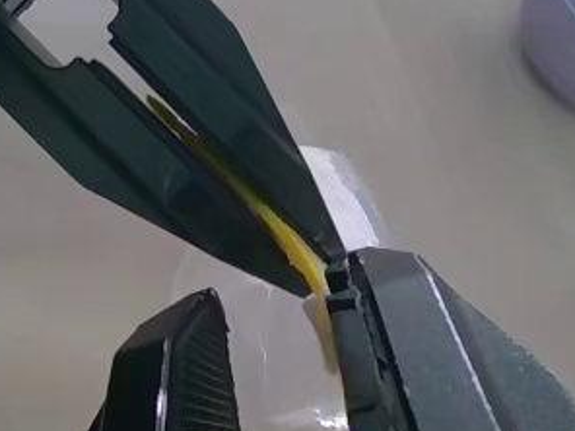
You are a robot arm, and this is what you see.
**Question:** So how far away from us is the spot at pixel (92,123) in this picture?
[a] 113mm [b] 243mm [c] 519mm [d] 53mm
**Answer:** a

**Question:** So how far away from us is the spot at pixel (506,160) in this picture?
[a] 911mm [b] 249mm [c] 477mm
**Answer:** c

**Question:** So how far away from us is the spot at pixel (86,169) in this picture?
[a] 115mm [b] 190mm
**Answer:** a

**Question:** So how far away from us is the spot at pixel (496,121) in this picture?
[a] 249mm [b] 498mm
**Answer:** b

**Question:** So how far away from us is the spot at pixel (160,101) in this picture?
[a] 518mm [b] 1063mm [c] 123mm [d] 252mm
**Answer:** c

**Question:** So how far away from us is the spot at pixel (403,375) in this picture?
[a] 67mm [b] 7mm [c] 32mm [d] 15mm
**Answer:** a

